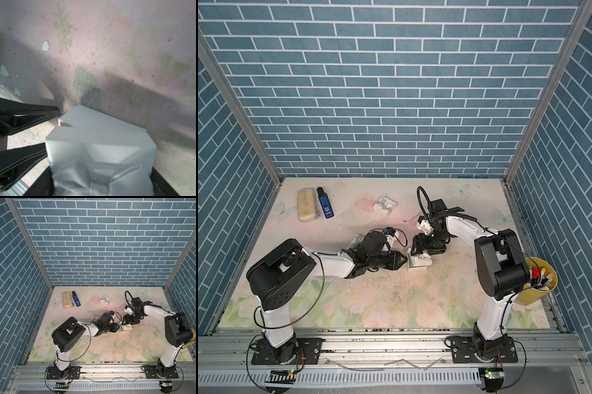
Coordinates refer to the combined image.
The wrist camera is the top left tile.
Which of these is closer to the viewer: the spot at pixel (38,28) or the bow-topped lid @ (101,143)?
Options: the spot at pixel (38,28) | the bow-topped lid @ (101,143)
the bow-topped lid @ (101,143)
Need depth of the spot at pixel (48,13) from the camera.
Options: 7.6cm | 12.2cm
12.2cm
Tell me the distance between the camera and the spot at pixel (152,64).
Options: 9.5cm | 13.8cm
9.5cm
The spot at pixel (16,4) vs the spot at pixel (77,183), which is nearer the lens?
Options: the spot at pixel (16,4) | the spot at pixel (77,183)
the spot at pixel (77,183)
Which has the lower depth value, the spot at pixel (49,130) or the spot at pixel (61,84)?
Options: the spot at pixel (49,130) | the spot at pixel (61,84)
the spot at pixel (61,84)
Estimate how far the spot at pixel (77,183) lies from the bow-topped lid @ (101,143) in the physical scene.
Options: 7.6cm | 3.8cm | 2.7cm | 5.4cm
2.7cm
